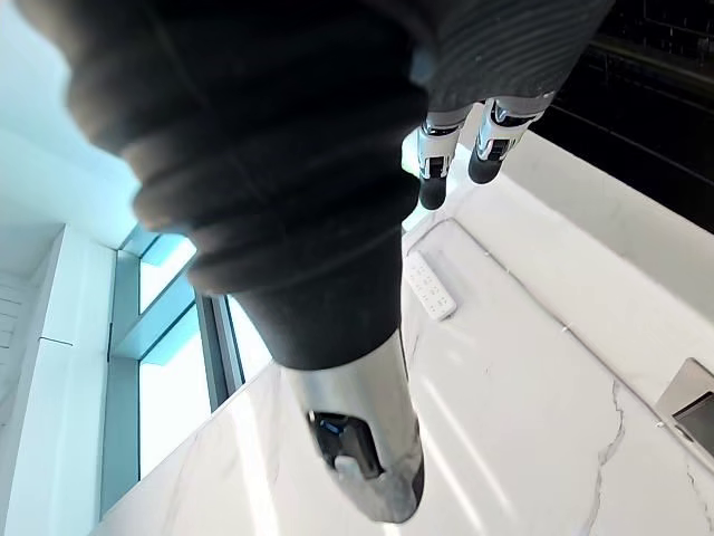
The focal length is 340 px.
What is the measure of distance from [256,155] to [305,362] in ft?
0.13

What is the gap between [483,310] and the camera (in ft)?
2.01

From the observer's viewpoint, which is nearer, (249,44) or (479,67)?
(249,44)

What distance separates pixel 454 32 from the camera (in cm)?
6.7

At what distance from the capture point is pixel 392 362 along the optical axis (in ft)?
0.24

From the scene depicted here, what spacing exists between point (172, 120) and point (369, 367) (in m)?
0.05

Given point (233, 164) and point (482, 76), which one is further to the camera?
point (482, 76)

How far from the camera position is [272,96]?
0.148ft

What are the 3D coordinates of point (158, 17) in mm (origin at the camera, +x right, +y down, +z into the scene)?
(-23, -32, 40)

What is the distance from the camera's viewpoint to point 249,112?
0.04 m

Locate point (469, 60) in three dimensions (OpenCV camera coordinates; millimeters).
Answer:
(27, -49, 75)

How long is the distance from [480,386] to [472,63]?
0.58 metres

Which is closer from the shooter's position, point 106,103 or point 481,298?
point 106,103

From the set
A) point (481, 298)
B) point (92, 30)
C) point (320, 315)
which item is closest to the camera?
point (92, 30)

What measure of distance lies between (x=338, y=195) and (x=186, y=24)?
0.094 ft

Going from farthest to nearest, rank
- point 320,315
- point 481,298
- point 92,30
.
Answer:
1. point 481,298
2. point 320,315
3. point 92,30

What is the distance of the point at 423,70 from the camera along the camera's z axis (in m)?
0.06

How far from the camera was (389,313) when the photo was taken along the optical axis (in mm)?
68

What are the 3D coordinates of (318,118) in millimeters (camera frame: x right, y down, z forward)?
(-4, -23, 47)

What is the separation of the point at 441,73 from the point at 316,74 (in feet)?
0.14

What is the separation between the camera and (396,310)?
2.79 inches

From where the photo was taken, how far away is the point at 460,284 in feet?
2.16
